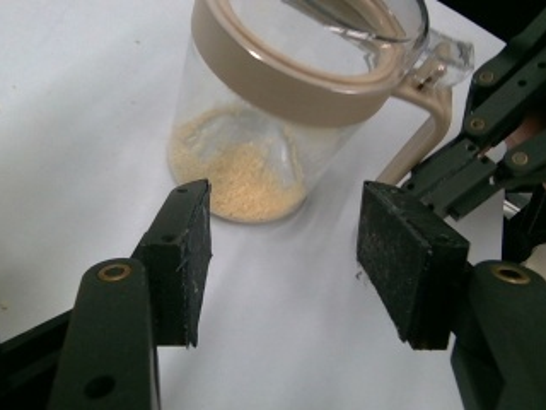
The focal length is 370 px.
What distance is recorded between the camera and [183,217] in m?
0.08

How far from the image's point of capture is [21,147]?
16.4cm

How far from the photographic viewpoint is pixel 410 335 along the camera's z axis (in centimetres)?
8.0

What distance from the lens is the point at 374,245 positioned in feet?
0.32

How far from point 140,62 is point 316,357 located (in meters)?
0.19

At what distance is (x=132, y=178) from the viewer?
176 mm

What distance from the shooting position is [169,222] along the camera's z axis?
0.08 meters

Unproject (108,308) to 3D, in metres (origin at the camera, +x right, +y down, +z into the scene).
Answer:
(-0.027, 0.017, 0.060)

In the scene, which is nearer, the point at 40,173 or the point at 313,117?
the point at 313,117

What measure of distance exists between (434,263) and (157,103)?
17.7cm

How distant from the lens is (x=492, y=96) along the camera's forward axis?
0.503ft

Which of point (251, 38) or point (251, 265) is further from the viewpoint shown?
point (251, 265)

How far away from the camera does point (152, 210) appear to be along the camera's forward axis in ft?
0.56

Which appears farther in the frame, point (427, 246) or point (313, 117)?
point (313, 117)

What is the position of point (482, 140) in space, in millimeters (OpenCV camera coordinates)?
(82, -25, 151)

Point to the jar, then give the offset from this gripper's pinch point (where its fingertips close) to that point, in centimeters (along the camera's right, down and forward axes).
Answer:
(287, 103), offset (0.2, -3.4, 0.5)

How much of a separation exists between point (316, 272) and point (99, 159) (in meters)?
0.12
